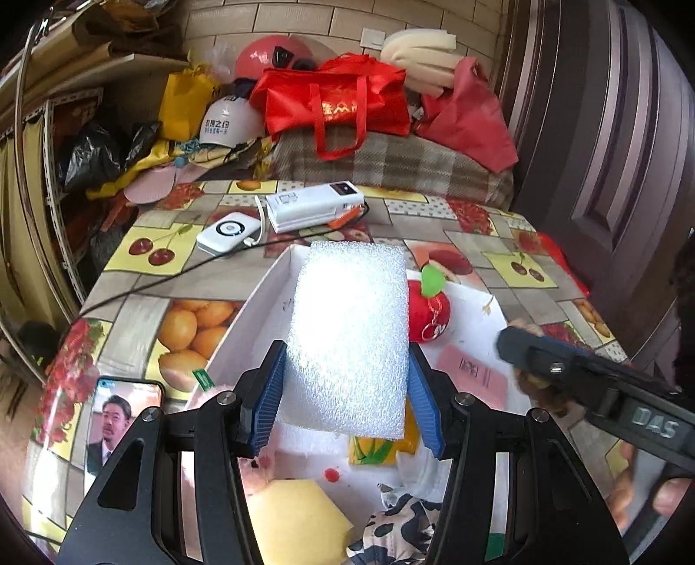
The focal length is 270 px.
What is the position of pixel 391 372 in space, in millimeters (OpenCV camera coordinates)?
(20, 37, 107)

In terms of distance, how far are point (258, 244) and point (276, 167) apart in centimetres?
41.2

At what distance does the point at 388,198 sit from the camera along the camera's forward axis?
539 millimetres

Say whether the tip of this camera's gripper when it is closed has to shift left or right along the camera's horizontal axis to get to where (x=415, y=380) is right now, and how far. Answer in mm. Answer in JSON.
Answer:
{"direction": "right", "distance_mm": 28}

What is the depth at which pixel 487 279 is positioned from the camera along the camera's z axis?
1.287ft

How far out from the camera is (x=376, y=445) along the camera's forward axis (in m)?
0.147

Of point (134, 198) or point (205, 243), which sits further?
point (134, 198)

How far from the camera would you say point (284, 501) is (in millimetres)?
116

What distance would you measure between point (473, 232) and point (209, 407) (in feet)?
1.863

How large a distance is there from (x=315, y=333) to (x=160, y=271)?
27.6cm

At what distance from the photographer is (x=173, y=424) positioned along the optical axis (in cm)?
6.4

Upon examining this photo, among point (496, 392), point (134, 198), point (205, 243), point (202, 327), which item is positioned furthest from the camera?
point (134, 198)

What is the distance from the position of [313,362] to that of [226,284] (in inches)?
8.68

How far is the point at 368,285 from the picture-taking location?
125mm

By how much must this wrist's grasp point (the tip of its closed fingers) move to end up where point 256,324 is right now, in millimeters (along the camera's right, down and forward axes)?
(-78, 1, 100)

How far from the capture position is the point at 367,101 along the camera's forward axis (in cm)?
55.0

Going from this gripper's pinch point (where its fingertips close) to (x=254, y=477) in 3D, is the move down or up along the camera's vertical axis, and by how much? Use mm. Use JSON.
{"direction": "down", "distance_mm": 77}

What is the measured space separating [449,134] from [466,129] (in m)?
0.055

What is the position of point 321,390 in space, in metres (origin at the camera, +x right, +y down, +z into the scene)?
(-0.010, 0.044, 0.105)

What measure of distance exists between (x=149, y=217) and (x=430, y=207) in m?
0.552

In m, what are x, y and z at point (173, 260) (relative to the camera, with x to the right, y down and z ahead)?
(-0.226, -0.032, 0.301)

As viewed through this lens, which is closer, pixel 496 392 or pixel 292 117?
pixel 496 392

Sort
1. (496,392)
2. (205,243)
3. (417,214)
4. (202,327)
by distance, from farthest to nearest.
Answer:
(417,214) → (205,243) → (202,327) → (496,392)

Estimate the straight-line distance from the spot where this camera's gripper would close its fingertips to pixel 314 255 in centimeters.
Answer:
5.1

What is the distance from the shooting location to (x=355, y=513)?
13.2cm

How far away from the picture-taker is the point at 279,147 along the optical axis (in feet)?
2.069
